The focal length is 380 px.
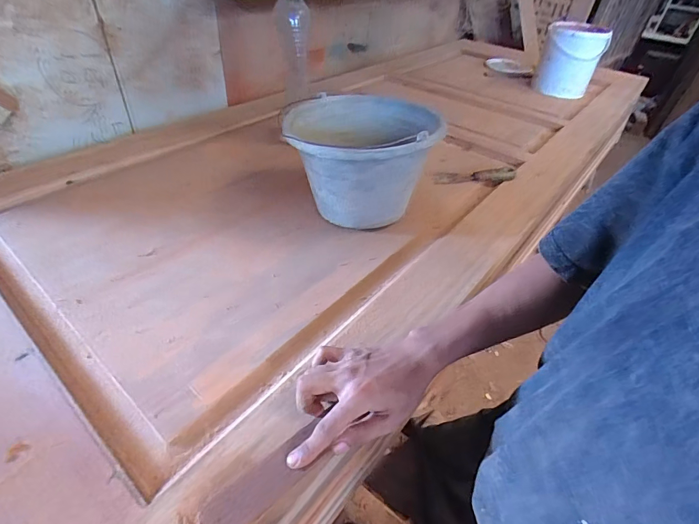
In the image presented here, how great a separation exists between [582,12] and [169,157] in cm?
216.4

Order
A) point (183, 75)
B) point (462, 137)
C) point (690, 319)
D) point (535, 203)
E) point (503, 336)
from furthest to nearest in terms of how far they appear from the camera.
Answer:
1. point (183, 75)
2. point (462, 137)
3. point (535, 203)
4. point (503, 336)
5. point (690, 319)

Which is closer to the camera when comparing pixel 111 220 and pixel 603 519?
pixel 603 519

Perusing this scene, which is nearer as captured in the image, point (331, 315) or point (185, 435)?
point (185, 435)

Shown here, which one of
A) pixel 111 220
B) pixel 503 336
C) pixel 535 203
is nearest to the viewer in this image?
pixel 503 336

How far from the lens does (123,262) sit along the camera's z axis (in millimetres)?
553

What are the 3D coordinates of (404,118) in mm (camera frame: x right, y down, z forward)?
(99, -261, 684)

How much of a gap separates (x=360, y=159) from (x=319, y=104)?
199 mm

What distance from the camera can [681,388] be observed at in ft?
0.685

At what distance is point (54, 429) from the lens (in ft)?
1.209

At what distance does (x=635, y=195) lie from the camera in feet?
1.035

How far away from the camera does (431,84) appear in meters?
1.264

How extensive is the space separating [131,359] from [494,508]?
15.95 inches

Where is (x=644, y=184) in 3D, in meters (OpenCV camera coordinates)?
(0.244, -0.064, 0.310)

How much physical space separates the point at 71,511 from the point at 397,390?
29.8cm

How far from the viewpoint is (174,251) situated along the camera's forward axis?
57.8 centimetres

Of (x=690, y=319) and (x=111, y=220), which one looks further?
(x=111, y=220)

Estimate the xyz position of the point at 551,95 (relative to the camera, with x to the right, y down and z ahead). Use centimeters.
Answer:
(63.9, -52.5, 118.6)

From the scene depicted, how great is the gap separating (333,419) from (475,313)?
0.188 m

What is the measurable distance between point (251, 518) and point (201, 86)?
45.52 inches

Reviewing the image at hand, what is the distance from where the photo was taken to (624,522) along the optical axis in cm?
22.7

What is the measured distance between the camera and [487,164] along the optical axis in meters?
0.852

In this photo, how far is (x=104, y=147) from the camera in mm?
782
